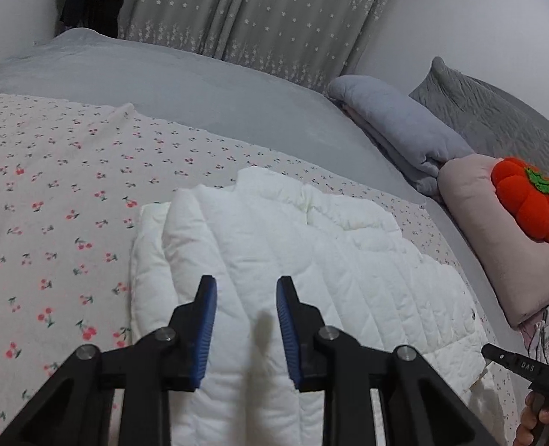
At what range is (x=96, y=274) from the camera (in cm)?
18.1

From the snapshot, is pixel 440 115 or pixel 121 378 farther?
pixel 440 115

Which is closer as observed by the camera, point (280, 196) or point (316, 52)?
point (280, 196)

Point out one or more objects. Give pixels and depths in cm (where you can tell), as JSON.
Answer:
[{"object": "grey bedspread", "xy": [171, 76], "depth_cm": 60.0}, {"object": "red pumpkin cushion", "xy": [531, 200]}, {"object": "pink folded quilt", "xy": [514, 264]}, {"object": "cherry-print sheet", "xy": [21, 222], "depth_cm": 16.4}, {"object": "grey folded blanket", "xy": [394, 123], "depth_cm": 81.2}]

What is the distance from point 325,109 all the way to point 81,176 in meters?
0.915

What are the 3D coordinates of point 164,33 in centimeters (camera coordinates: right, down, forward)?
(-77.3, -141.8, 146.2)

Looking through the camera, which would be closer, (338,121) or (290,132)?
(290,132)

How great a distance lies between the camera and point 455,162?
69.0cm

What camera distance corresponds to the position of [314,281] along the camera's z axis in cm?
18.9

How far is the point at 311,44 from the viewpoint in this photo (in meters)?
1.697

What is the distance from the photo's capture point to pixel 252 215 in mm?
210

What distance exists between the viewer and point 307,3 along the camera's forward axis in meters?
1.466

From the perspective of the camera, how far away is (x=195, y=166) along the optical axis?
13.12 inches

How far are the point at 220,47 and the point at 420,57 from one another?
1466 mm

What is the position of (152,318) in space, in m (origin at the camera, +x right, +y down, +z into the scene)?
(-0.067, 0.054, 0.130)

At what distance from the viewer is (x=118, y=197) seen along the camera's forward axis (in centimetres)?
24.7

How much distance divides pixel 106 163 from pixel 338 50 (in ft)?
6.939

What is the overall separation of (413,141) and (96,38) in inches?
54.26
